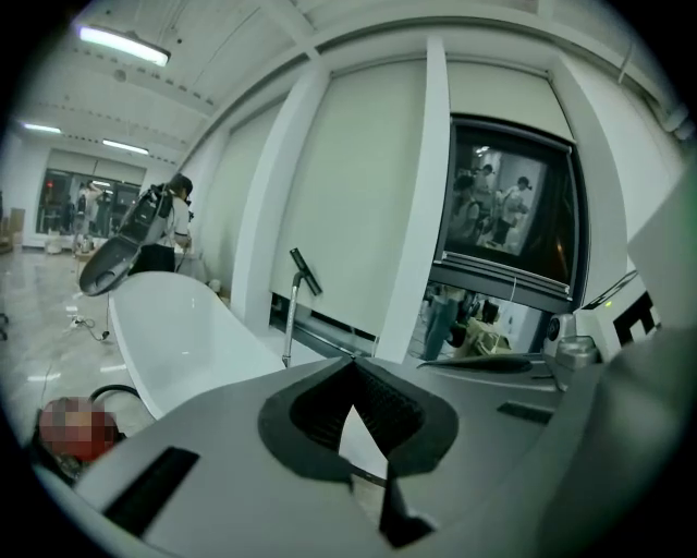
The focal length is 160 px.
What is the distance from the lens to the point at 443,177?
435mm

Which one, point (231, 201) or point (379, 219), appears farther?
point (231, 201)

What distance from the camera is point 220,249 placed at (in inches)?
59.17

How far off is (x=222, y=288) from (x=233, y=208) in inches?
32.22

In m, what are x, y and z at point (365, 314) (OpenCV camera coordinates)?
(0.072, 0.170, 0.744)

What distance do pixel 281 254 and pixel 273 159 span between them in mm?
614

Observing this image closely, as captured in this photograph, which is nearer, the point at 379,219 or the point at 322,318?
the point at 379,219

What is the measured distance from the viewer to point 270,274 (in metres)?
1.04

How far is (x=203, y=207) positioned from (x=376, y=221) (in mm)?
2542

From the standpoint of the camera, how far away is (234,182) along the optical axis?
1436mm

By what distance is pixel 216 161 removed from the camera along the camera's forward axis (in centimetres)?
168.8

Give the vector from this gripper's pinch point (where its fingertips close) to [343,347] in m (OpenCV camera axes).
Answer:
(-0.048, 0.405, 0.923)

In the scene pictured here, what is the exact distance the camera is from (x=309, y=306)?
0.88 meters

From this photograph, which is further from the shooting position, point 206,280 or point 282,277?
point 206,280

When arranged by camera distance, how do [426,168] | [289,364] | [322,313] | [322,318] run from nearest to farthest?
[426,168] < [289,364] < [322,313] < [322,318]

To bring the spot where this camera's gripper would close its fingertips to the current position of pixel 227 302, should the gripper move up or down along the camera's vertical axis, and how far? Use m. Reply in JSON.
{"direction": "down", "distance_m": 0.161}

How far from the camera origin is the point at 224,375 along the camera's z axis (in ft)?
2.24

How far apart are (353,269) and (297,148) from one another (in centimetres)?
95.1

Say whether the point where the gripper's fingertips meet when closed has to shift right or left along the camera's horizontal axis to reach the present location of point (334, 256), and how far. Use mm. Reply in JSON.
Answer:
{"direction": "left", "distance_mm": 83}

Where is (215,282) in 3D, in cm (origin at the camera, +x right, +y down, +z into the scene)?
(-120.3, 4.8, 123.2)

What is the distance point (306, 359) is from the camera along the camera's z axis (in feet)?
2.93

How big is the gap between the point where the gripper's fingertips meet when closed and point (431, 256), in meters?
0.43

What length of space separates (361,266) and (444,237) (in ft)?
1.38

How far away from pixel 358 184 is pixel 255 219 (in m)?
0.65

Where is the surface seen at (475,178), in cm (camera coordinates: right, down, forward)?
(62.9, -49.8, 63.1)

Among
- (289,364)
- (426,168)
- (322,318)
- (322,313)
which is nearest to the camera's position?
(426,168)

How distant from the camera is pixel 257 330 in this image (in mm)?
1037
